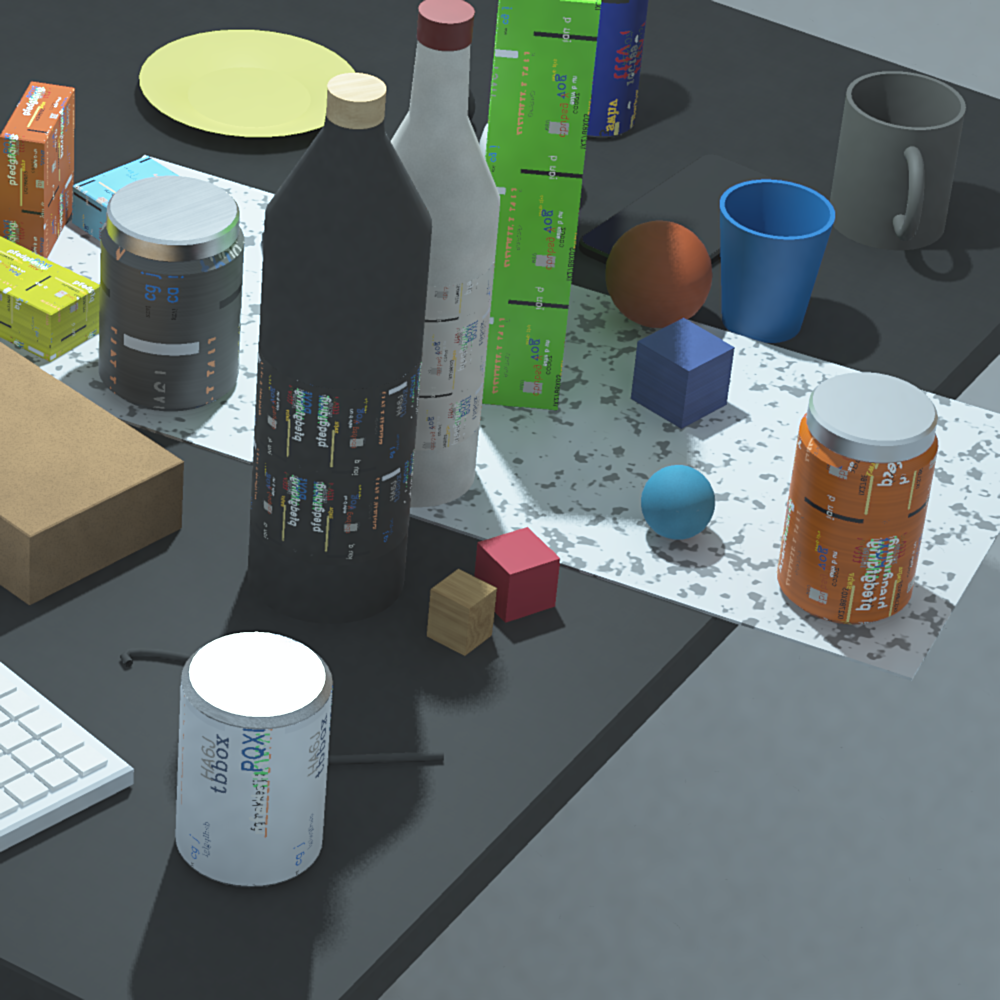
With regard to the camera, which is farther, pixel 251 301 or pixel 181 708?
pixel 251 301

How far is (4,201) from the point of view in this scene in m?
2.22

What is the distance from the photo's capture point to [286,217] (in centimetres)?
184.2

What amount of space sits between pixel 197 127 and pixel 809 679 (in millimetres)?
1021

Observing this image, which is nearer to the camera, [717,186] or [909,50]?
[717,186]

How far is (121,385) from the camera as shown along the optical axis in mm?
2111

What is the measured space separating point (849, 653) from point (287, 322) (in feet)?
1.22

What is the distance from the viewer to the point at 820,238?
2.19m

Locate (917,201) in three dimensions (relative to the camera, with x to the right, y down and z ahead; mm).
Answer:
(267, -191, 2280)

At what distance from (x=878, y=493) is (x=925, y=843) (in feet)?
3.66

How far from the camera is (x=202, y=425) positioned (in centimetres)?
210.9

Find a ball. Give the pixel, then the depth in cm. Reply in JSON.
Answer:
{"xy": [678, 502], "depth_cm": 202.4}

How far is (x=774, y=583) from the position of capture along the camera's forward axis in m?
2.02

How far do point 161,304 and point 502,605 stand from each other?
0.910 ft

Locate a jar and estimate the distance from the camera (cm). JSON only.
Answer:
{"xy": [170, 293], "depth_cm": 206.4}

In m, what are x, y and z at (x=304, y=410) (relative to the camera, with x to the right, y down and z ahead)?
(-0.103, -0.047, 1.887)

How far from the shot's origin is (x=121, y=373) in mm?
2106

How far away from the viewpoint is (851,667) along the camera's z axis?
3.20 m
